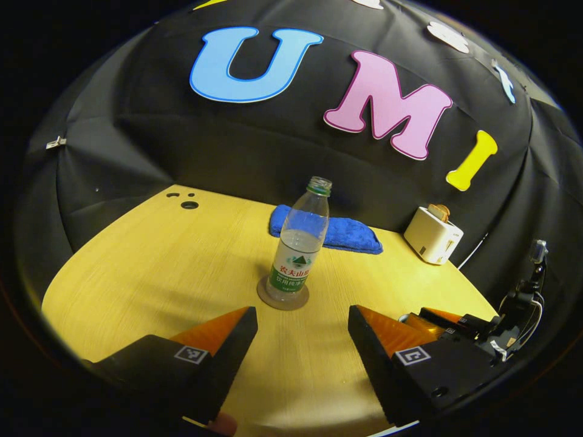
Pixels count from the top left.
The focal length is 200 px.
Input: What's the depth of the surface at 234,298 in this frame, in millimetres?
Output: 284mm
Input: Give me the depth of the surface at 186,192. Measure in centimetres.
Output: 56.7cm
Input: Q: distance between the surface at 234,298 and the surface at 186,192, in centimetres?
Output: 44.6cm
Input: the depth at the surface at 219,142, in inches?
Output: 19.0in
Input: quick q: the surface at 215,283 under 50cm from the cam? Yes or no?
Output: yes
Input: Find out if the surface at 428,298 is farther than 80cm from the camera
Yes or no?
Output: no
